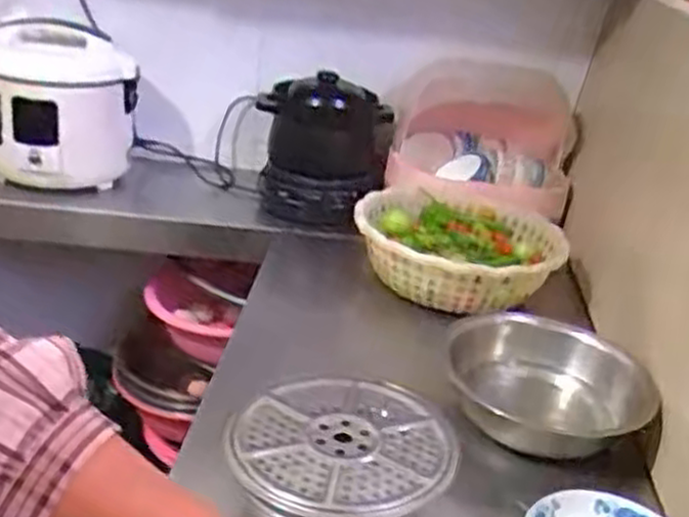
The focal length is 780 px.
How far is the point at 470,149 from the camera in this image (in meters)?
1.483

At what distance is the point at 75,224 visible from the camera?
1.497m

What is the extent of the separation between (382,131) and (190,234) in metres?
0.400

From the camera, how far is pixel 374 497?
0.675 metres

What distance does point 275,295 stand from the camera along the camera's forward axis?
1437mm

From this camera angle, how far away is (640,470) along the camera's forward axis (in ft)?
2.770

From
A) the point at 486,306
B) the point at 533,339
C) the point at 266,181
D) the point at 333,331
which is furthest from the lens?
the point at 266,181

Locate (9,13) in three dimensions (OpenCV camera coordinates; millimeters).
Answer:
(-638, -466, 1553)

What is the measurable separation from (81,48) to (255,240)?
47.4cm

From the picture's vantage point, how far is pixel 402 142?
151.3cm

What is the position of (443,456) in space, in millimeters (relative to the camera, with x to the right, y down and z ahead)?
(94, 188, 731)

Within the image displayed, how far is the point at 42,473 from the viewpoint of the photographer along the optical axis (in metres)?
0.310

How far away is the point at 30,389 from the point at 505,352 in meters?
0.793

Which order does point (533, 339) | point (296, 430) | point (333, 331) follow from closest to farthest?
1. point (296, 430)
2. point (533, 339)
3. point (333, 331)

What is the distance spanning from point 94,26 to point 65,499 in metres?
1.410

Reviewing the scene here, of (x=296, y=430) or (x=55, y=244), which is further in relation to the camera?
(x=55, y=244)

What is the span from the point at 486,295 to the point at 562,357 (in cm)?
16.0

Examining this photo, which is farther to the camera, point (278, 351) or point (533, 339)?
point (278, 351)

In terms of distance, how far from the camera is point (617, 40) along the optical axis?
1719mm

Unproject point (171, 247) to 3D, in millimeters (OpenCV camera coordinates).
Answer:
(-316, -20, 1451)

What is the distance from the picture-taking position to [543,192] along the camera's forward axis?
146.8cm

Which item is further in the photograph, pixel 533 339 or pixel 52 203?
pixel 52 203

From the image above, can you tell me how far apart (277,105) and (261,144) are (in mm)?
95
